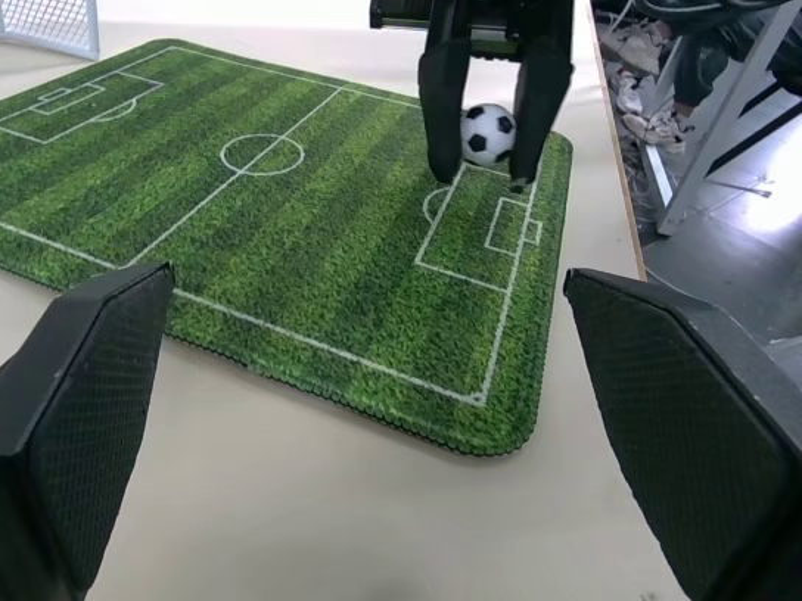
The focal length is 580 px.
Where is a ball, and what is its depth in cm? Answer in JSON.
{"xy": [488, 133], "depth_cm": 22.3}
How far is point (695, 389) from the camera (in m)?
0.07
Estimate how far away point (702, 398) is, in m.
0.07
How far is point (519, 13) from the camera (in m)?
0.22
